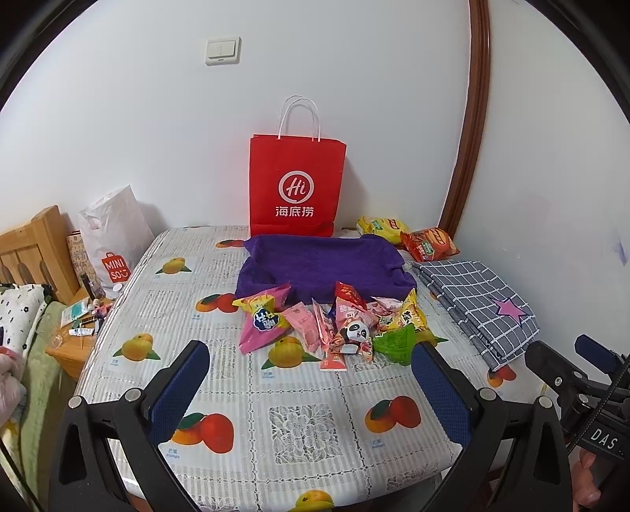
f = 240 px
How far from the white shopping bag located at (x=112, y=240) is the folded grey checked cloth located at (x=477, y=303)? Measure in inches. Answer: Looks like 36.0 inches.
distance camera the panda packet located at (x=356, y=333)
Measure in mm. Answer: Around 330 millimeters.
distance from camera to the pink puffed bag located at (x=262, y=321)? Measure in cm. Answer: 34.0 centimeters or so.
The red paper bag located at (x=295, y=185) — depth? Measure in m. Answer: I'd say 0.554 meters.
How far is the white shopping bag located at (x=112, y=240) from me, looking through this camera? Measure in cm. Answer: Somewhere near 48.3 centimeters.
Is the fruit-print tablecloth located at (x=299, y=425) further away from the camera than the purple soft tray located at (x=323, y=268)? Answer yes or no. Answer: no
